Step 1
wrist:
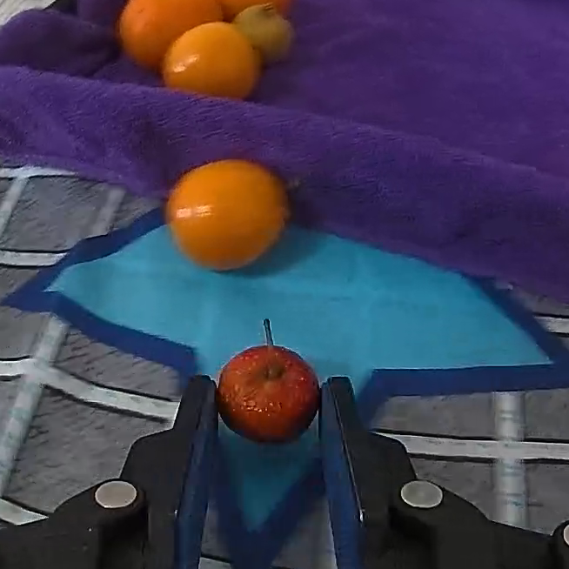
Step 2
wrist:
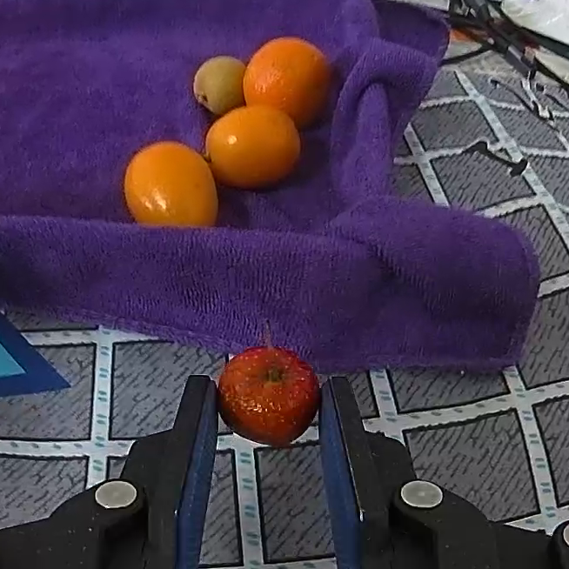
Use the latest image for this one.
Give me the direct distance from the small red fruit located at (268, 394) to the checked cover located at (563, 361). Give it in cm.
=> around 10.6 cm
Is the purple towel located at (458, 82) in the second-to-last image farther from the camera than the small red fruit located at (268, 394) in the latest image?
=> yes
